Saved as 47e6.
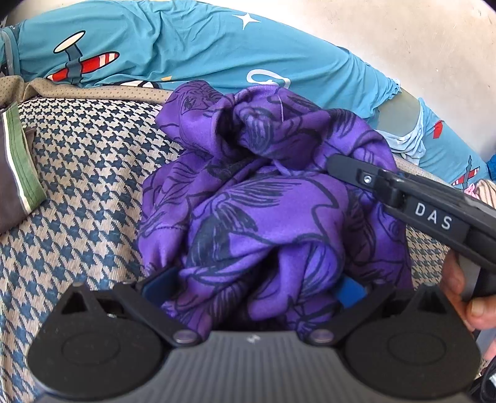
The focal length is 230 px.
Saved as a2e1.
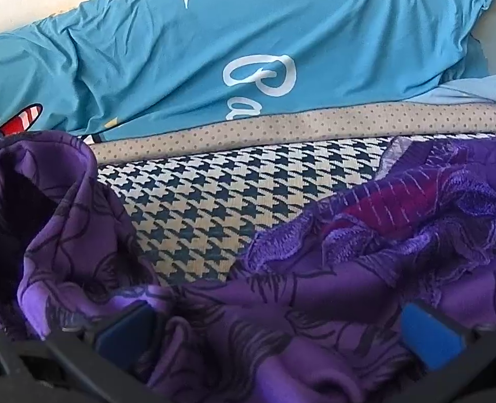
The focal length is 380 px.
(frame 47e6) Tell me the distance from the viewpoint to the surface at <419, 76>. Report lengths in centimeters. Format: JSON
{"result_cm": 41.8}
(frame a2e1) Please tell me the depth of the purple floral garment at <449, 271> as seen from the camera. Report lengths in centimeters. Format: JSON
{"result_cm": 21.6}
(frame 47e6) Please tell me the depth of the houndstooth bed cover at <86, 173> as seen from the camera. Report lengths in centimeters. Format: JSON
{"result_cm": 20.7}
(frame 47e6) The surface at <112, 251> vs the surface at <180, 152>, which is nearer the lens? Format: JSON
{"result": "surface at <112, 251>"}
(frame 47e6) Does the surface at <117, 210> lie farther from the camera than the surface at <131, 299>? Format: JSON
{"result": true}
